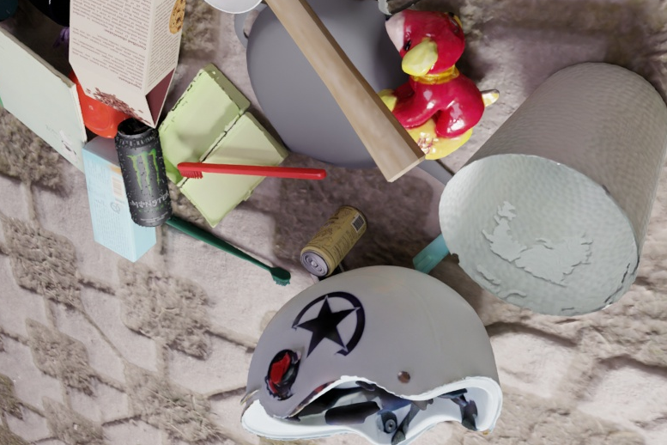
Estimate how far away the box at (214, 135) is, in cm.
90.6
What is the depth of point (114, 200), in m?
1.022
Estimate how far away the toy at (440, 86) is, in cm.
65.8
